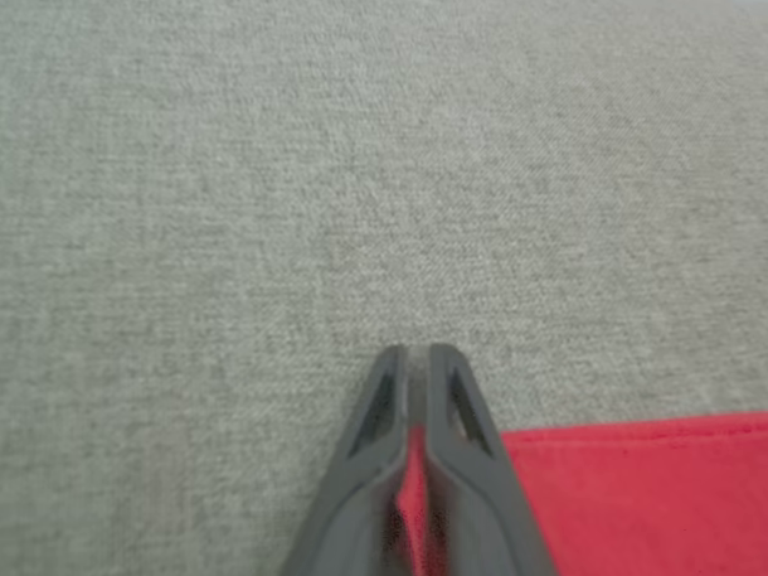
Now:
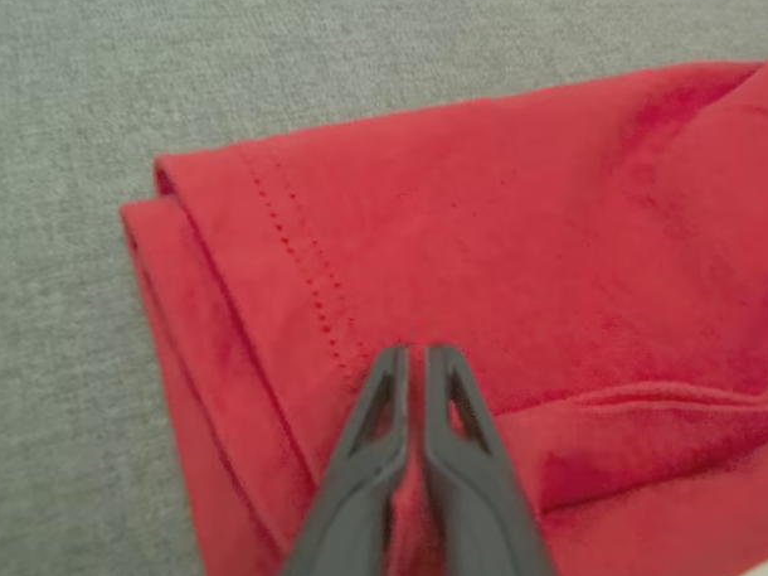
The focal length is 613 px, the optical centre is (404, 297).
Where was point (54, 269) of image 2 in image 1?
moved
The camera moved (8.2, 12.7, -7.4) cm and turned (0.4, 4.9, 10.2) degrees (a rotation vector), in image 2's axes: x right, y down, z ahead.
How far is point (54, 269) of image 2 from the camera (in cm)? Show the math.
In image 1: it moved, so can't triangulate
Depth ≈ 10.4 cm
